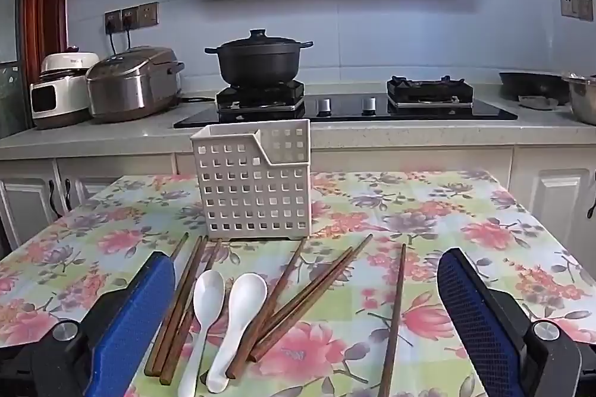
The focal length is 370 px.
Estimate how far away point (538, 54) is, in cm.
115.9
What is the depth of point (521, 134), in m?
0.671
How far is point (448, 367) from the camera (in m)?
0.251
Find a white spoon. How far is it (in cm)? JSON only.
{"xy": [210, 285], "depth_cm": 35.3}
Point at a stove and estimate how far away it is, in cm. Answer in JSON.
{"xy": [408, 100], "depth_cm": 90.5}
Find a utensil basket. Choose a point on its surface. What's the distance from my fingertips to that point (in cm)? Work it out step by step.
Where the fingertips would meet: at (309, 260), depth ≈ 12.9 cm
Utensil basket: at (253, 170), depth ≈ 45.4 cm
Forward = object depth - fingertip depth = 45.4 - 12.9 = 32.5 cm
Right of the fingertips ≈ -6.8 cm
Down from the fingertips ≈ -2.3 cm
Total distance = √(forward² + right² + down²) = √(32.5² + (-6.8)² + (-2.3)²) = 33.3 cm
